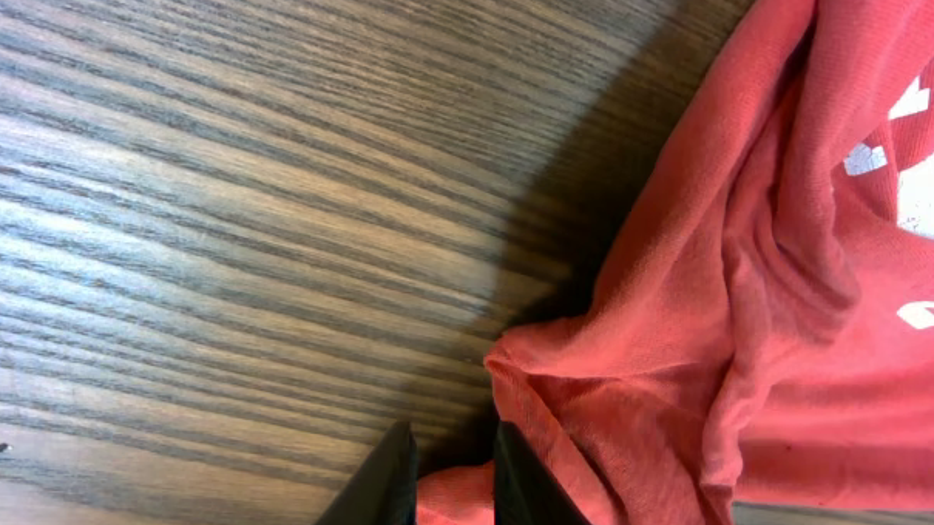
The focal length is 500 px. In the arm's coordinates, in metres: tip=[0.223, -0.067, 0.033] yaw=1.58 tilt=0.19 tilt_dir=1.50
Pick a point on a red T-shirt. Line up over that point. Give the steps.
Red T-shirt: at (744, 380)
Where the gripper would land: (422, 312)
Gap right in the image ≈ 0.091 m
Gap up in the image ≈ -0.020 m
Image right, in the arm's axes = (cos(yaw), sin(yaw)) = (cos(1.58), sin(1.58)) = (-0.009, 1.000)
Image up, in the arm's axes = (-sin(yaw), cos(yaw)) = (-1.000, -0.009)
Move = gap right × image right + gap up × image up = 0.091 × (-0.009, 1.000) + (-0.020) × (-1.000, -0.009) = (0.019, 0.091) m
Goal = tip + move = (0.223, -0.067) + (0.019, 0.091) = (0.242, 0.024) m
Distance to move = √(0.019² + 0.091²) = 0.093 m
Already lined up (within 0.02 m)? 0.093 ≥ 0.02, so no
